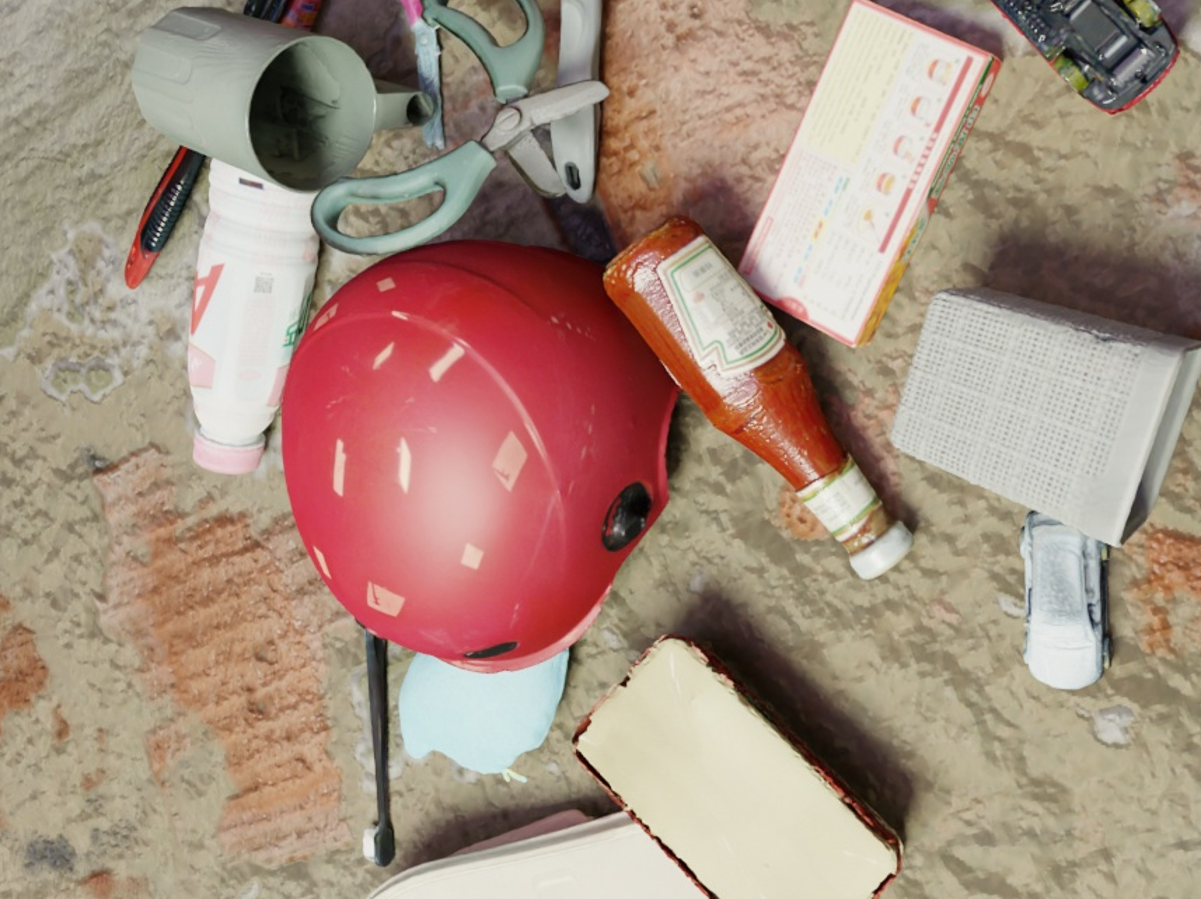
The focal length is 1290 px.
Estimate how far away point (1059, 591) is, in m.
0.60
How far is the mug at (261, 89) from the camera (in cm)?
71.4
